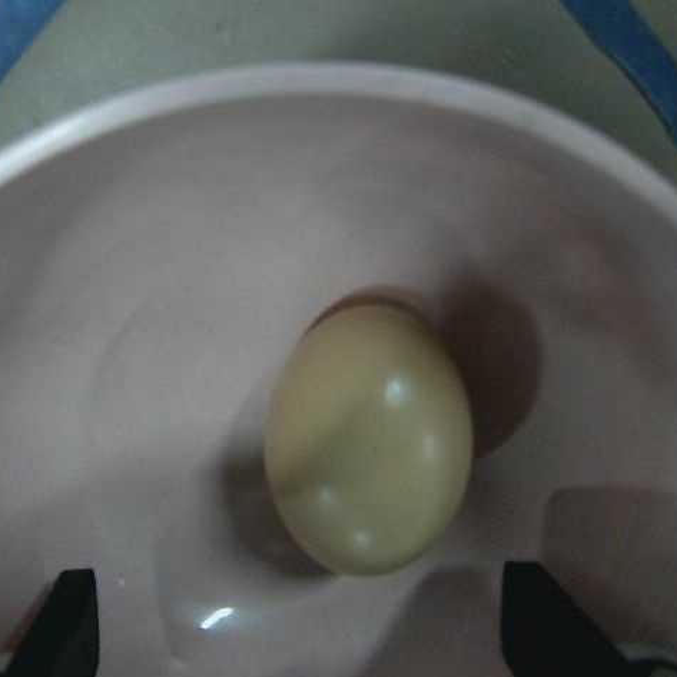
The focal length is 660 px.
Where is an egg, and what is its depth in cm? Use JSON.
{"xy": [368, 437], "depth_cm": 12.7}
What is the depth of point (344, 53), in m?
0.14
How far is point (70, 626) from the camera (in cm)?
12.5
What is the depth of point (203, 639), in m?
0.16
